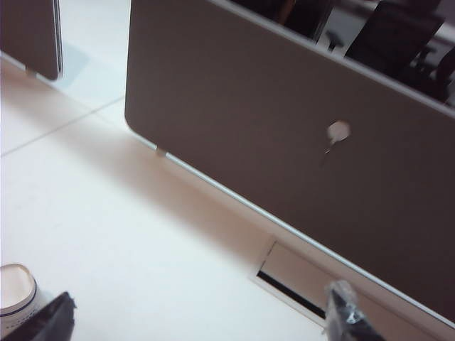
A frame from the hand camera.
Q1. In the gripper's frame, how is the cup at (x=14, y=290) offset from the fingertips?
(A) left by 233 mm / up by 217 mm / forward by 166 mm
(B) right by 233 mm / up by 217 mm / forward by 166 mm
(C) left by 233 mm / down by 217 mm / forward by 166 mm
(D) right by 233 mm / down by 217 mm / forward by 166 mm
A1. C

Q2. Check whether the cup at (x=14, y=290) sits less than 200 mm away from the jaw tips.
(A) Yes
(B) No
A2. B

